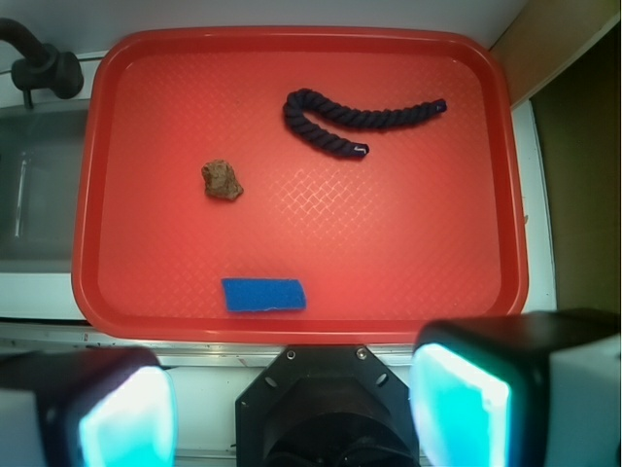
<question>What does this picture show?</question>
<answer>A red tray by a sink holds a dark twisted rope, a brown rock-like lump and a flat blue piece of material, with parts of a gripper at the bottom edge.</answer>
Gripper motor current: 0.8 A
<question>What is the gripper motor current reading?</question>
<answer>0.8 A</answer>
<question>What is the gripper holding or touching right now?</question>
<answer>Nothing that can be seen.</answer>
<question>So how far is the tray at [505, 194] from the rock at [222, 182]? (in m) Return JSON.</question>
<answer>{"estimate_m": 0.258}</answer>
